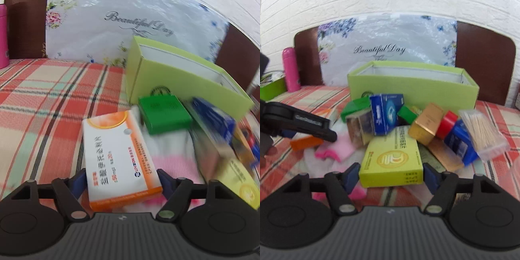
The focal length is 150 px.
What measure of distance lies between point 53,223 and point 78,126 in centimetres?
16.0

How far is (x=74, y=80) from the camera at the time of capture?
0.880 ft

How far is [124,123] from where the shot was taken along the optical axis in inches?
6.83

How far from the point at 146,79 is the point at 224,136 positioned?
13.8cm

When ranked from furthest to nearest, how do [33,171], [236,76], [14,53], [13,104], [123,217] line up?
[236,76] → [14,53] → [13,104] → [33,171] → [123,217]

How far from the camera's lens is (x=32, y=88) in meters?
0.227

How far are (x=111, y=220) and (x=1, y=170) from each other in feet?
0.511

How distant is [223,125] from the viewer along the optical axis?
6.12 inches

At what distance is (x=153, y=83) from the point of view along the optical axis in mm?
222

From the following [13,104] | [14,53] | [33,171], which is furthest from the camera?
[14,53]

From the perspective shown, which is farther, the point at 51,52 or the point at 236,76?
the point at 236,76

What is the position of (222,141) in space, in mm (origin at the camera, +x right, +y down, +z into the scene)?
(104, 11, 143)

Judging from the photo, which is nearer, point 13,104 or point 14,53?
point 13,104

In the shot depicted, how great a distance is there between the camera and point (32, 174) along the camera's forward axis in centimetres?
13.4

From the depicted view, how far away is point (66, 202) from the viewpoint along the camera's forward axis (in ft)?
0.211

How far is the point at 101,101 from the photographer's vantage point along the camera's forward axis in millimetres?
242

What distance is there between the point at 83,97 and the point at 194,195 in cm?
22.0

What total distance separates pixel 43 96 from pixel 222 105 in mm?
333

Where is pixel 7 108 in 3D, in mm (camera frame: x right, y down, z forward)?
(-201, -38, 181)

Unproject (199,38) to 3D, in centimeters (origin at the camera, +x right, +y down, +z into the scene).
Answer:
(19.3, -25.1, 31.8)

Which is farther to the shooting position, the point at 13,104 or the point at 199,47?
the point at 199,47

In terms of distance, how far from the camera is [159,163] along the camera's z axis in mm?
164

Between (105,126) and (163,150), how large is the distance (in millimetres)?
75
